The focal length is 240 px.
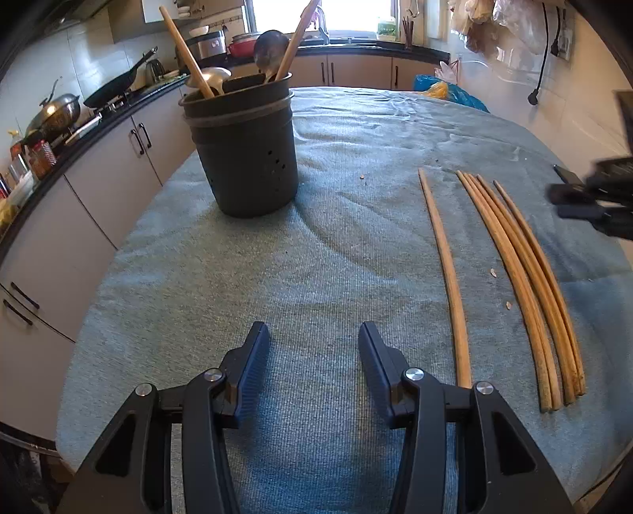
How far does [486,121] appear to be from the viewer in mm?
357

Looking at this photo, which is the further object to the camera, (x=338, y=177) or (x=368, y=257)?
(x=338, y=177)

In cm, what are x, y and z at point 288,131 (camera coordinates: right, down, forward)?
(-1.9, -9.5, 15.3)

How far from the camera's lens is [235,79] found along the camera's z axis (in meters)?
0.152

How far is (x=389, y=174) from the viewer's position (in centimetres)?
21.6

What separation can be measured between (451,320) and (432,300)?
17 millimetres

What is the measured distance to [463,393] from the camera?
2.43 inches

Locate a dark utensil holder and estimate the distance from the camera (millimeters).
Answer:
[245, 154], 144 millimeters

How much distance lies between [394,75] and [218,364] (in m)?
1.551

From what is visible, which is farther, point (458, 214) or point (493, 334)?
point (458, 214)

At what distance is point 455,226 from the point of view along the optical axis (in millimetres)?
173

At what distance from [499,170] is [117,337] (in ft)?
1.422

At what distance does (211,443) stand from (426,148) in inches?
12.80

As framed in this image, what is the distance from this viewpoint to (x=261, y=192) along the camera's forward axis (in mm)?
172

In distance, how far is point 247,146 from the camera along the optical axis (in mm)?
139

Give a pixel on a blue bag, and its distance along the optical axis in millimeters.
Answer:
(463, 97), 633 millimeters

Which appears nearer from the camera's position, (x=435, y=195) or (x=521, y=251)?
(x=521, y=251)

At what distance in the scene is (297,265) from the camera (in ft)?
0.515

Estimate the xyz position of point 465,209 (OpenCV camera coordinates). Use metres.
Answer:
(0.136, -0.050, 0.185)
